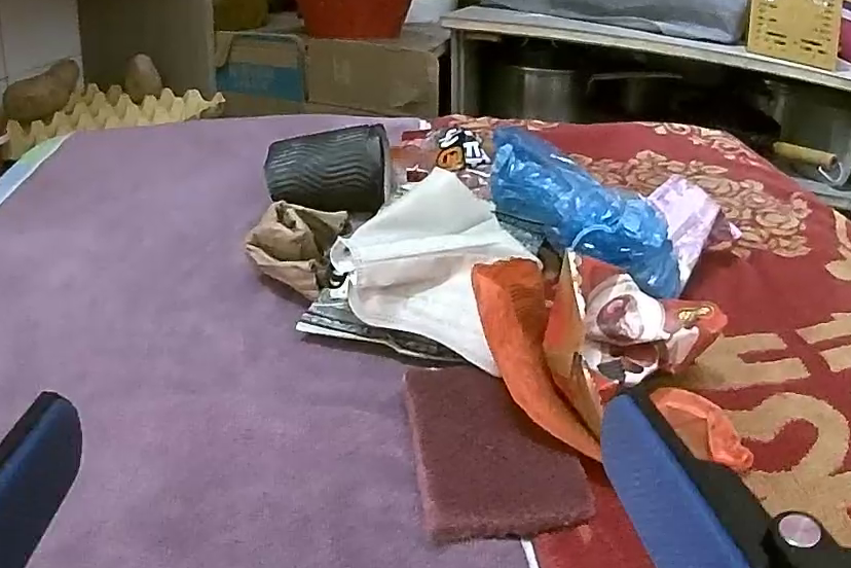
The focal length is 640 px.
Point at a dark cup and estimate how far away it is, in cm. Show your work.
Location: (328, 171)
Endpoints: (264, 168), (387, 168)
Apparent size = 387 - 264 = 123 px
Physical size ≈ 7.9 cm
Distance = focal length * physical size / apparent size = 640 * 7.9 / 123 = 41.1 cm
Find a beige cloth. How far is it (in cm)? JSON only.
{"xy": [288, 245], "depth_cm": 32.3}
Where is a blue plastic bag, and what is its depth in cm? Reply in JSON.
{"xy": [545, 189], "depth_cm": 31.4}
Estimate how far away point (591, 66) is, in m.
1.02
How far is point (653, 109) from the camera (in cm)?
110.6
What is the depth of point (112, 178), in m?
0.50
